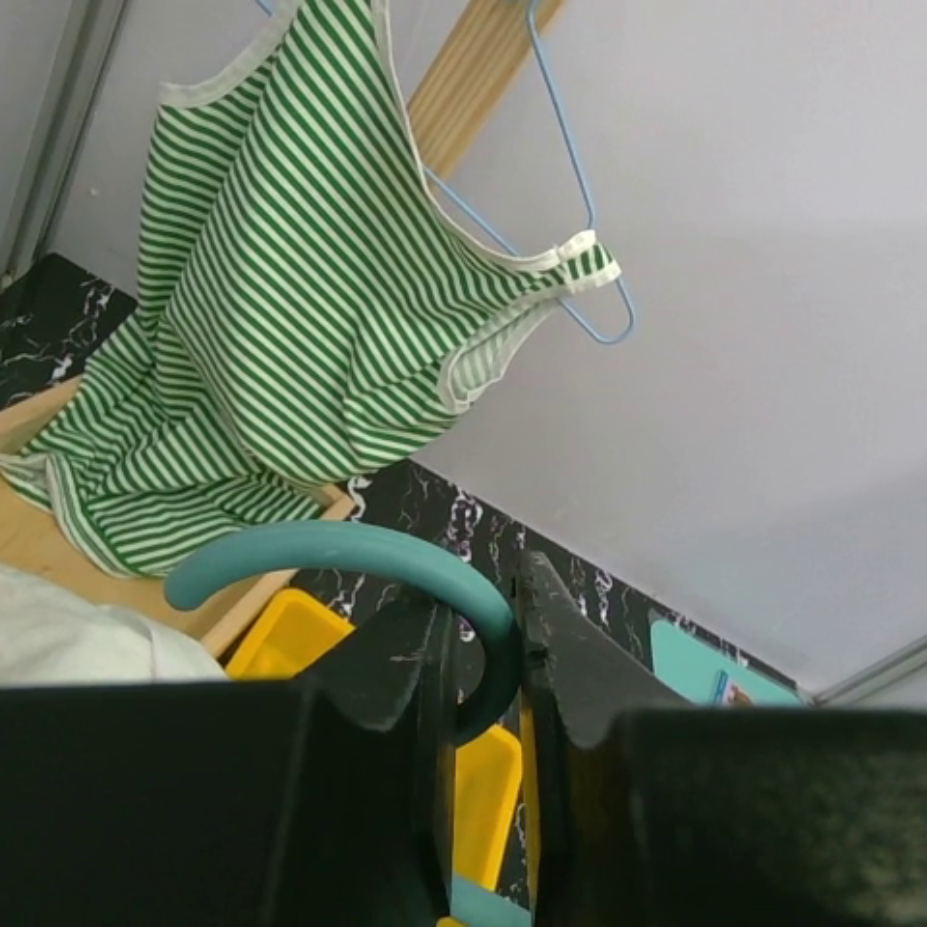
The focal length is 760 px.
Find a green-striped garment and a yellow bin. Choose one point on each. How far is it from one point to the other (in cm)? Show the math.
Green-striped garment: at (319, 323), depth ≈ 54.2 cm
Yellow bin: at (298, 628), depth ≈ 60.1 cm
Gap across the image ≈ 23.5 cm
Depth gap = 60.1 - 54.2 = 5.9 cm
Straight-line distance = √(gap across the image² + depth gap²) = √(23.5² + 5.9²) = 24.2 cm
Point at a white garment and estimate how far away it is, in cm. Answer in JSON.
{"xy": [6, 628], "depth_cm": 46.0}
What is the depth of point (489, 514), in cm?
92.2
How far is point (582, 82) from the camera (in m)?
0.630
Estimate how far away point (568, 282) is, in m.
0.509
